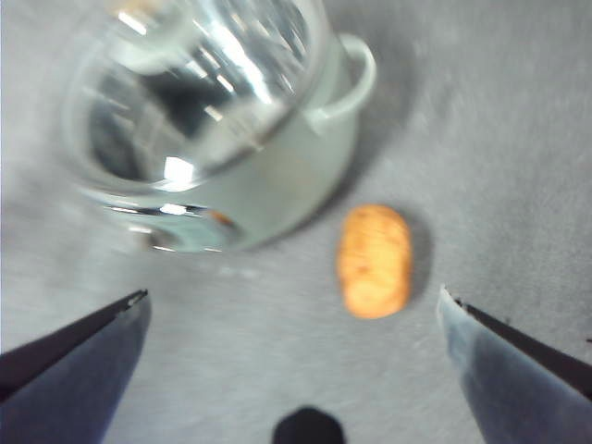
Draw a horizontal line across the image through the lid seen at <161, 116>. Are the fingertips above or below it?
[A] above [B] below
[B]
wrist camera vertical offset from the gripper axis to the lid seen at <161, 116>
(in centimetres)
1.9 cm up.
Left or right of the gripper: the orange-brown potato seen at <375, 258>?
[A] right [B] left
[A]
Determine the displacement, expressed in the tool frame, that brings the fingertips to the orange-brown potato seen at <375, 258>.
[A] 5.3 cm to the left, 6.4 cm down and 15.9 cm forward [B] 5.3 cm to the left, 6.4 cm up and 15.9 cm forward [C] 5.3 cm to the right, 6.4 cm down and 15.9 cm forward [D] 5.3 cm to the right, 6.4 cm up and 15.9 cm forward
[C]
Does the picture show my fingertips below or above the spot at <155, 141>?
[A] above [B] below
[B]
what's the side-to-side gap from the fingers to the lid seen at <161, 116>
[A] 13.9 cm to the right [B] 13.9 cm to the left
[B]
